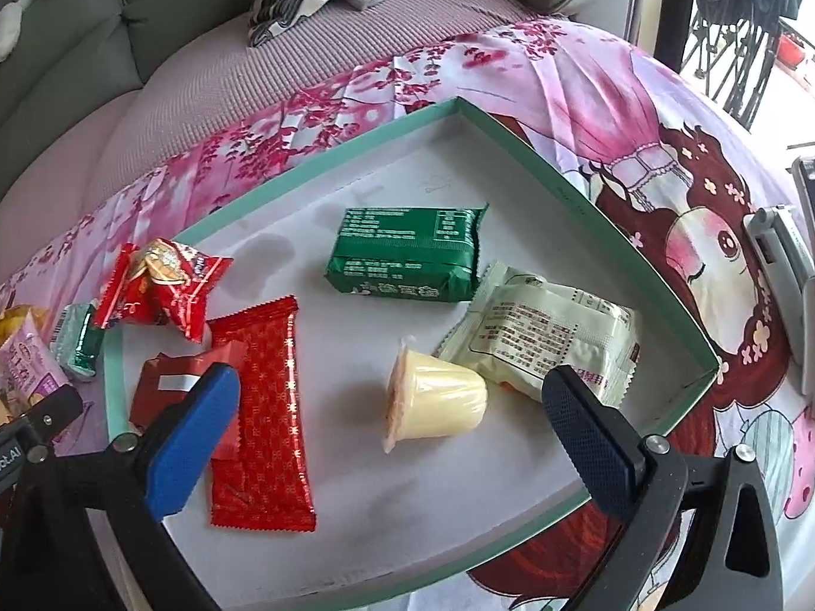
Left/right direction to push the jelly cup to the tray at 589,209: right.
Carrying the cream sachet to the long red wrapper means a horizontal move to the left in the frame.
In this photo, the way the tray at 589,209 must go, left or right, to reach the dark green bar is left.
Vertical direction of the dark green bar from the jelly cup in the frame: up
